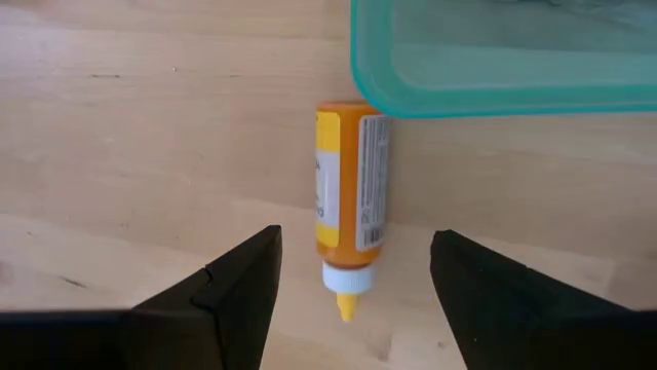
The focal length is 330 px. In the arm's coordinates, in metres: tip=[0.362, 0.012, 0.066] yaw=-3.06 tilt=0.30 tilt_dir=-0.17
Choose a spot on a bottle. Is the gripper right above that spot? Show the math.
Bottle: at (349, 195)
Where the gripper would land: (381, 192)
Offset right in the image ≈ -0.013 m
Offset up in the image ≈ 0.000 m
Image right, in the arm's axes = (cos(yaw), sin(yaw)) = (cos(-3.06), sin(-3.06)) = (-0.997, -0.082)
Image up, in the arm's axes = (-sin(yaw), cos(yaw)) = (0.082, -0.997)
Move = offset right × image right + offset up × image up = -0.013 × (-0.997, -0.082) + 0.000 × (0.082, -0.997) = (0.013, 0.001) m
Goal = tip + move = (0.362, 0.012) + (0.013, 0.001) = (0.375, 0.013) m
Distance to move = √(0.013² + 0.001²) = 0.013 m
Lined up (within 0.02 m)? 0.013 < 0.02, so yes
